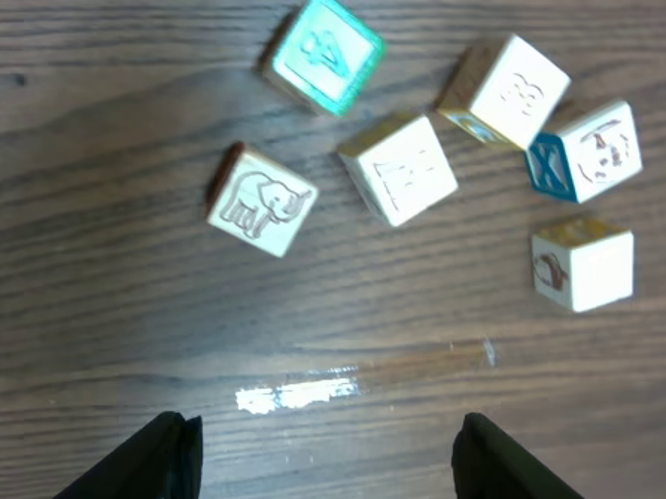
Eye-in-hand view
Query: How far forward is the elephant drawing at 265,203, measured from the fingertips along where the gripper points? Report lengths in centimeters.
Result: Around 9 cm.
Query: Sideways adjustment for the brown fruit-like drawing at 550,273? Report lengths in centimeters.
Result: Right: 11 cm.
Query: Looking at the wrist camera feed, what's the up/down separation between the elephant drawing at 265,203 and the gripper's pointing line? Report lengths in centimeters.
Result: Up: 2 cm.
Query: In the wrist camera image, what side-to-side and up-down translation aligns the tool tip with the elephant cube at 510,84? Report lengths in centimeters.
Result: Right: 7 cm, up: 6 cm.
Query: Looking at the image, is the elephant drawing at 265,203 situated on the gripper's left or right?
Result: Left.
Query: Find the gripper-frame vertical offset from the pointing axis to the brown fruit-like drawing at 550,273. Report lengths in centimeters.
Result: Down: 3 cm.
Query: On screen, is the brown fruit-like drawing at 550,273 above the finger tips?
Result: Yes.
